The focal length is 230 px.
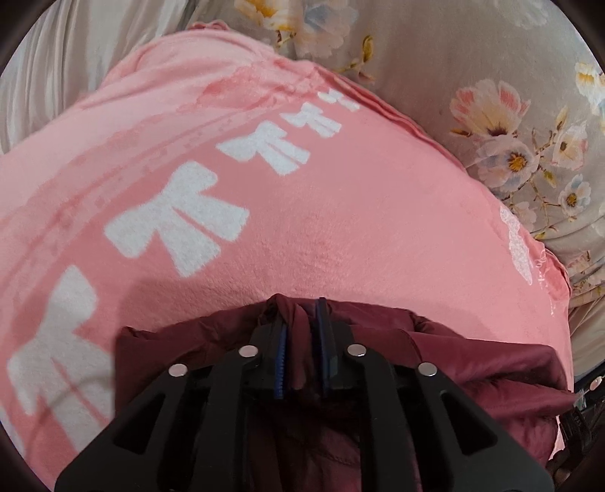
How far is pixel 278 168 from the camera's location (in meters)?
0.242

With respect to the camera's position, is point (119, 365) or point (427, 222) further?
point (427, 222)

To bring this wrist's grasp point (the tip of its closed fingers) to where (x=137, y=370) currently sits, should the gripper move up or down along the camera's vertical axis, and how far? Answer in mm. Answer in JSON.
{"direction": "down", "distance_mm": 29}

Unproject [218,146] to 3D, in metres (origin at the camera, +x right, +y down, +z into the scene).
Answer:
(-0.093, -0.109, 0.231)

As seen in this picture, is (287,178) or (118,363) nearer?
(118,363)

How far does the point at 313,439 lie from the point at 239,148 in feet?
0.877

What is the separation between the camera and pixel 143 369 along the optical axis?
85 millimetres

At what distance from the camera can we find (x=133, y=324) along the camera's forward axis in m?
0.105

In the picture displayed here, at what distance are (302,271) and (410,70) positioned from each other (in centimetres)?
50.0

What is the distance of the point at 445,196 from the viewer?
36.6 centimetres

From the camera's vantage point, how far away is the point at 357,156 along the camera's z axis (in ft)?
1.089

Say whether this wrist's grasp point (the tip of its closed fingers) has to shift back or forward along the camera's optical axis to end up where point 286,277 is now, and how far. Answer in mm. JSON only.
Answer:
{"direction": "forward", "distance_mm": 35}

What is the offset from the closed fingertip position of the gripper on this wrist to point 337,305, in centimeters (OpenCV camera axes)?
(2.4, 0.6, 2.4)

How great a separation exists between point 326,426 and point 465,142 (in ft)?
2.054

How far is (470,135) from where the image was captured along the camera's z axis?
407 millimetres

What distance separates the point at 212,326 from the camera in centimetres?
12.0

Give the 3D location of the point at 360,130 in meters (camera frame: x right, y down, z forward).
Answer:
(0.109, -0.215, 0.390)

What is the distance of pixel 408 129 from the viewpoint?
47.7cm

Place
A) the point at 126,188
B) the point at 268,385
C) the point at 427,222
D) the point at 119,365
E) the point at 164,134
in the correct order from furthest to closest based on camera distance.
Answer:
the point at 427,222
the point at 164,134
the point at 126,188
the point at 119,365
the point at 268,385

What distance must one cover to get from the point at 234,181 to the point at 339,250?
0.116m

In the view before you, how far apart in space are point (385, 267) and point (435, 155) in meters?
0.400

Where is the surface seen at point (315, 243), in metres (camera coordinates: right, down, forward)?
(0.012, -0.002, 0.198)

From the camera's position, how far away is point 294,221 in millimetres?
203

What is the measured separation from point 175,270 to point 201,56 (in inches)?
15.10

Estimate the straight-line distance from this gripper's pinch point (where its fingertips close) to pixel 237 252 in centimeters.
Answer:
6.4

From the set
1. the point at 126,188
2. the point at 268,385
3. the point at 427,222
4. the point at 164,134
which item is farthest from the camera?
the point at 427,222

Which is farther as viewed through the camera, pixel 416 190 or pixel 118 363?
pixel 416 190
